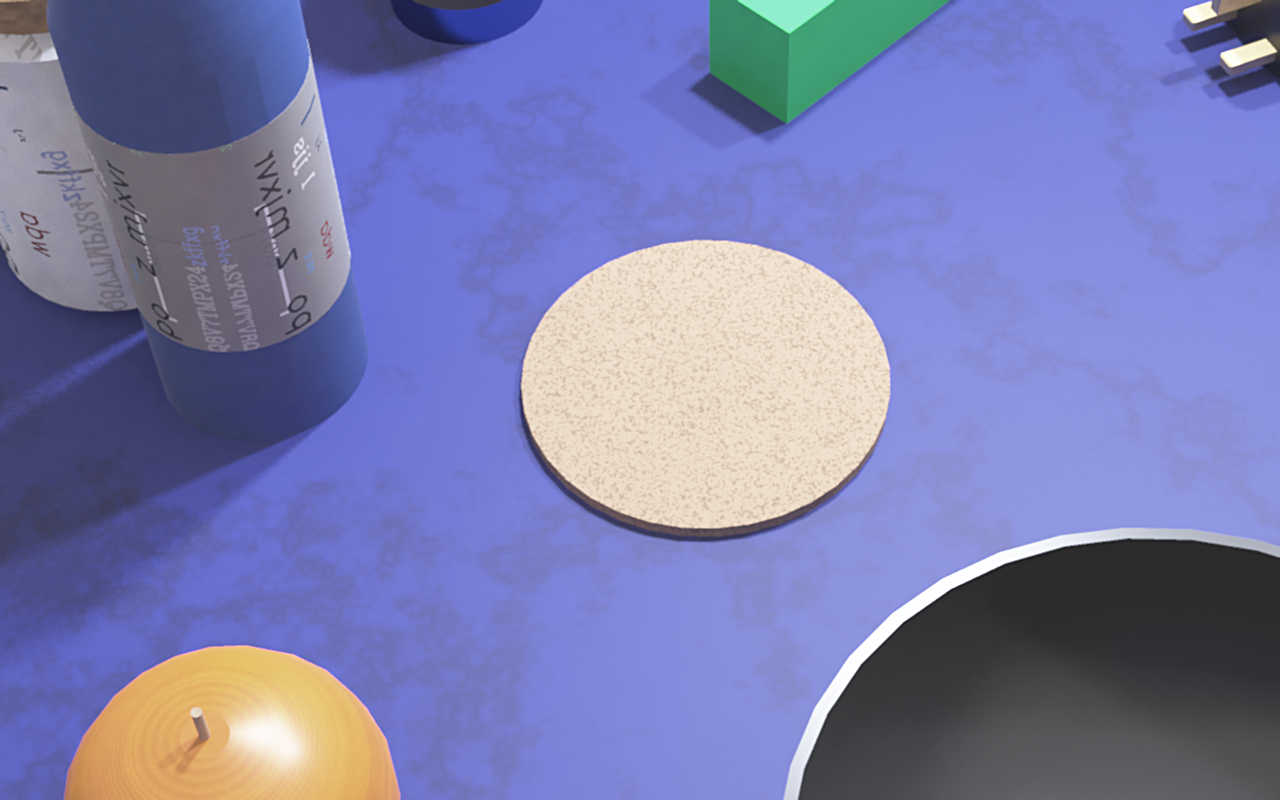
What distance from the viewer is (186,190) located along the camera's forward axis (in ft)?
1.79

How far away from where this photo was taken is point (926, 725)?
53.1cm

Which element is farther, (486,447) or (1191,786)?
(486,447)

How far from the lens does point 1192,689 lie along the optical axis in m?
0.54

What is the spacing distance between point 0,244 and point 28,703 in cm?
16.5

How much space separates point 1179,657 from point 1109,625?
0.063 feet

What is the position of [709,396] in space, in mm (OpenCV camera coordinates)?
(20, -1, 626)

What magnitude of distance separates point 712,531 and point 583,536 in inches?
1.38

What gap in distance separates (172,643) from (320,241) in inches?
4.44

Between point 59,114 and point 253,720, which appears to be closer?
point 253,720

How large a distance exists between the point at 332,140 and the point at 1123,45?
0.835ft

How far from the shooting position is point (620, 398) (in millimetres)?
626

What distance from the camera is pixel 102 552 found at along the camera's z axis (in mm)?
604

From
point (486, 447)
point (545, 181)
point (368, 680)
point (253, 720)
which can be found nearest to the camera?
point (253, 720)

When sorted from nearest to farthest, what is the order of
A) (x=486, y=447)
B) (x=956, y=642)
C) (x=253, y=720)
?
(x=253, y=720) < (x=956, y=642) < (x=486, y=447)

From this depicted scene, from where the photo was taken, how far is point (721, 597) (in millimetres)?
589

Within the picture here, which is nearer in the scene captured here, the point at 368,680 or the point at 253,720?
the point at 253,720

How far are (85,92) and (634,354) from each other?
179mm

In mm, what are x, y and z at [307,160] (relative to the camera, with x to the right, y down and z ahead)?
(-84, -61, 563)

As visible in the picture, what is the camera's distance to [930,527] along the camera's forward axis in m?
0.60

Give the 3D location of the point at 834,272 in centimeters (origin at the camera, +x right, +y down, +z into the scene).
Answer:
(5.8, -3.8, 65.8)

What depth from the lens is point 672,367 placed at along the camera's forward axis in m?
0.63

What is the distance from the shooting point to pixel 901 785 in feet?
1.73
